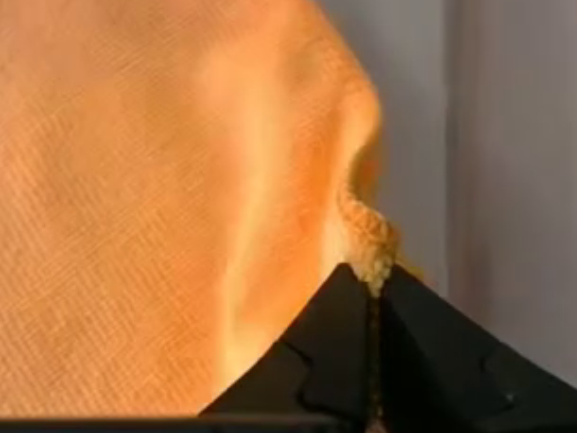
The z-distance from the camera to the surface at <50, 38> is 6.3in.
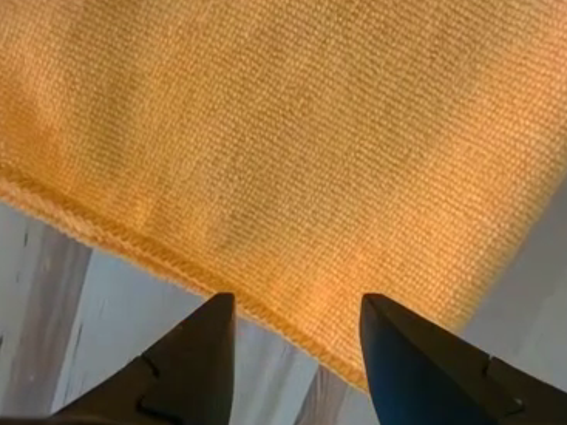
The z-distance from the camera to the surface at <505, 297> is 6.4in.
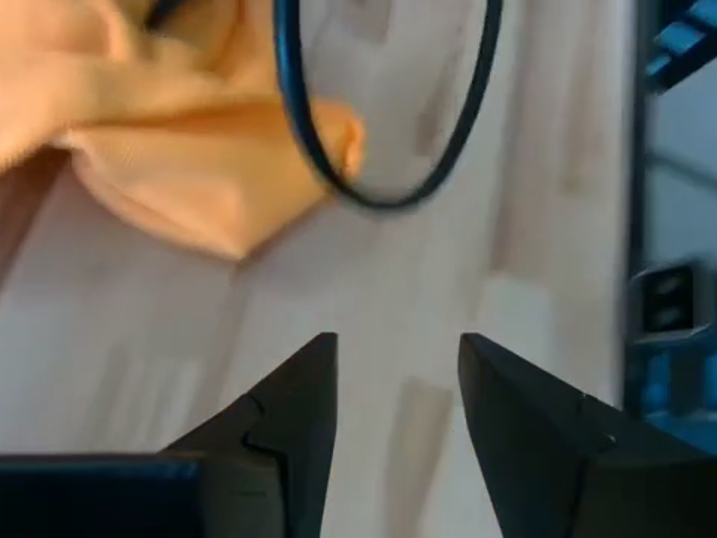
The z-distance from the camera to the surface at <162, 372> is 8.3in.
